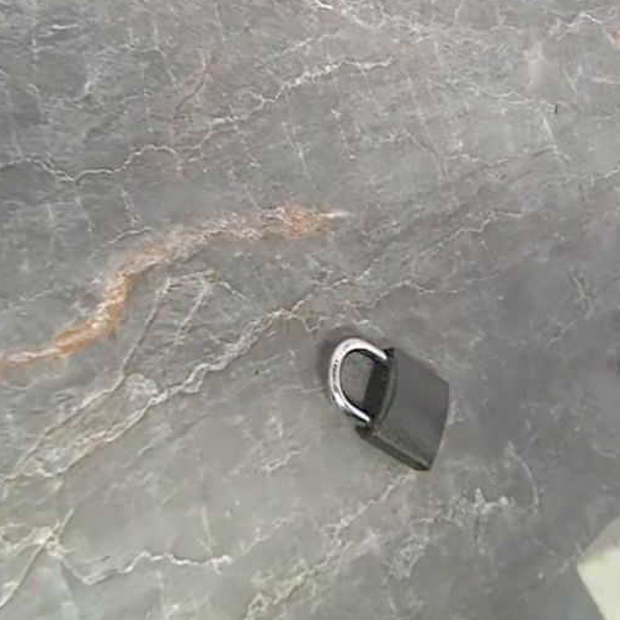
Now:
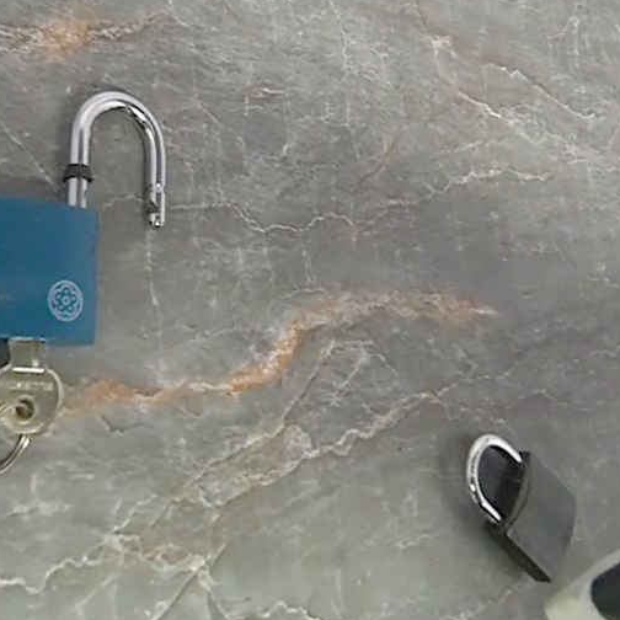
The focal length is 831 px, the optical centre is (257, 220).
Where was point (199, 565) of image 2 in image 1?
[47, 536]
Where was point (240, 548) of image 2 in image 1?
[90, 509]
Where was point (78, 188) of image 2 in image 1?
out of view
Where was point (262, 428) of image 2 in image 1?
[99, 384]
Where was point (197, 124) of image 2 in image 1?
out of view
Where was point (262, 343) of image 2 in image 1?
[87, 297]
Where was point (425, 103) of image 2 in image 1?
[243, 8]
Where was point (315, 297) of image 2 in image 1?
[142, 237]
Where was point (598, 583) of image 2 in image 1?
moved
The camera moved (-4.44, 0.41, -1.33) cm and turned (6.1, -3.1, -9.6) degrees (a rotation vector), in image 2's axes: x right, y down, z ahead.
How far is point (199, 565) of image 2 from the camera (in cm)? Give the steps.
Match in image 1: (47, 536)
Lens distortion: small, but non-square pixels can throw off triangulation
Depth by eye ≈ 23.7 cm
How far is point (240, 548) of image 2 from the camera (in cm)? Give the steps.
Match in image 1: (90, 509)
Lens distortion: small, but non-square pixels can throw off triangulation
Depth by eye ≈ 24.5 cm
